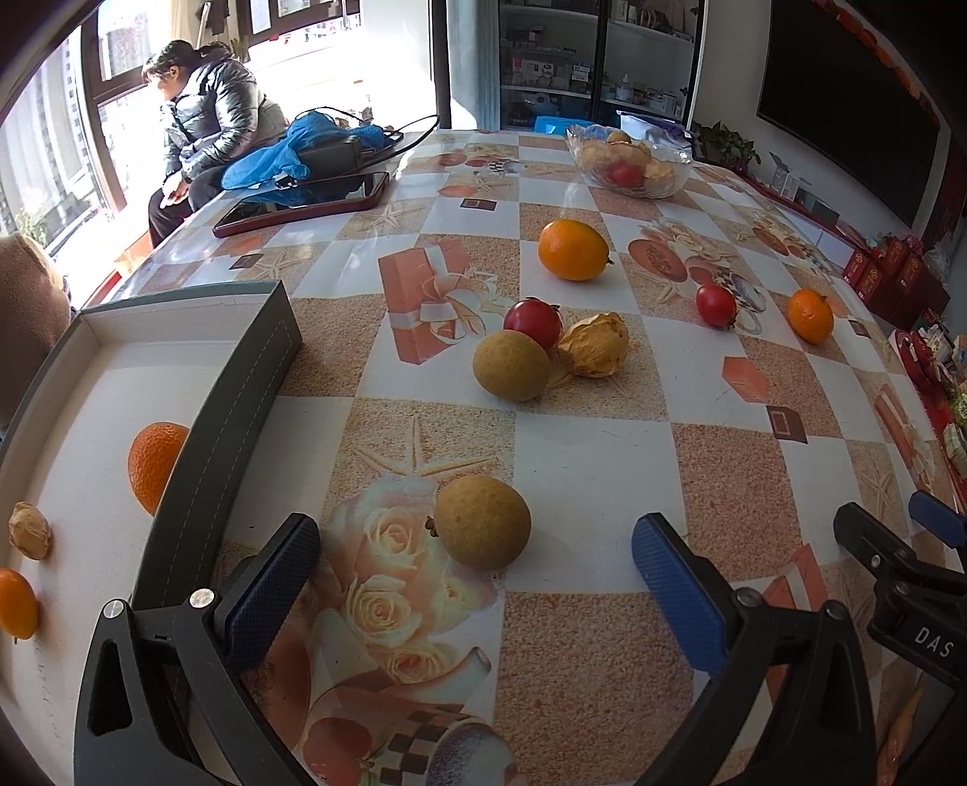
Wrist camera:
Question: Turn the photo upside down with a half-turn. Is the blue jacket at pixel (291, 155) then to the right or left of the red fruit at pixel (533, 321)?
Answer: Right.

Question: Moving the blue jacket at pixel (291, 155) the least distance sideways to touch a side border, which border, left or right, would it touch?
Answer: Left.

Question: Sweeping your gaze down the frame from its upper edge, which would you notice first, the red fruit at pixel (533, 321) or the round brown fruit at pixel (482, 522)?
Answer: The red fruit.

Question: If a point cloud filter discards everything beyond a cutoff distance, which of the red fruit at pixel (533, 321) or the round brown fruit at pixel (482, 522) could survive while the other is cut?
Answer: The round brown fruit.

